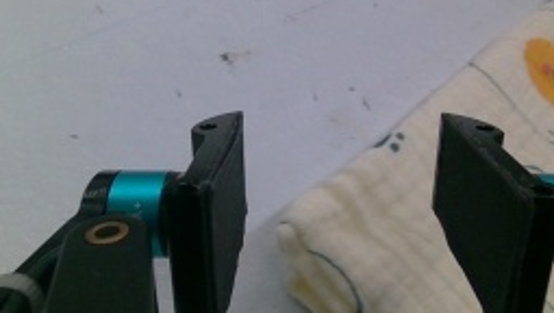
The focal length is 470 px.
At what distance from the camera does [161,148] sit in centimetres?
16.0

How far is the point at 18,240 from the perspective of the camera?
0.14 m

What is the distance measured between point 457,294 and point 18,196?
13.6cm

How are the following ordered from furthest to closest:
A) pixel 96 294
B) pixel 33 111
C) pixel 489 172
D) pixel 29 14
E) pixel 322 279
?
pixel 29 14 → pixel 33 111 → pixel 322 279 → pixel 489 172 → pixel 96 294

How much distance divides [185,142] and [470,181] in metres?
0.10

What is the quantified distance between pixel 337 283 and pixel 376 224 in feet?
0.08

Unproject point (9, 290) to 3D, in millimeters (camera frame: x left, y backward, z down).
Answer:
(35, -64, 18)

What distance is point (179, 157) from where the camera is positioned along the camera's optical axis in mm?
159

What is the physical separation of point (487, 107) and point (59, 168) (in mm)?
160

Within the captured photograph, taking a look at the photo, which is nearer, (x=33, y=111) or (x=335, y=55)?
(x=33, y=111)

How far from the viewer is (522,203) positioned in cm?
7.1

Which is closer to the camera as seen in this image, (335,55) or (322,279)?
(322,279)

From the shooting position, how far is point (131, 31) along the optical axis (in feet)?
0.62

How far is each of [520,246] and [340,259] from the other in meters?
0.07

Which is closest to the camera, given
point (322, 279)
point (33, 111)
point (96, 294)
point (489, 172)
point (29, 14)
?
point (96, 294)

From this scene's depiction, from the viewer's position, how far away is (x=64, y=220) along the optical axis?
14.1 centimetres

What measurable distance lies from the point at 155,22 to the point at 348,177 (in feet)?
0.34

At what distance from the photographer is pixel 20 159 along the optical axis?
149mm

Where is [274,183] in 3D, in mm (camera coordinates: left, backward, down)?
(1, -159, 9)

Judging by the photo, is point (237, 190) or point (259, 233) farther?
point (259, 233)

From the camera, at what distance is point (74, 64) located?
176mm

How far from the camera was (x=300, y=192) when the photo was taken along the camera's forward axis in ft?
0.52

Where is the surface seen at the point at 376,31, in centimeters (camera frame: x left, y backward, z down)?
(-4.7, -21.7, -5.9)
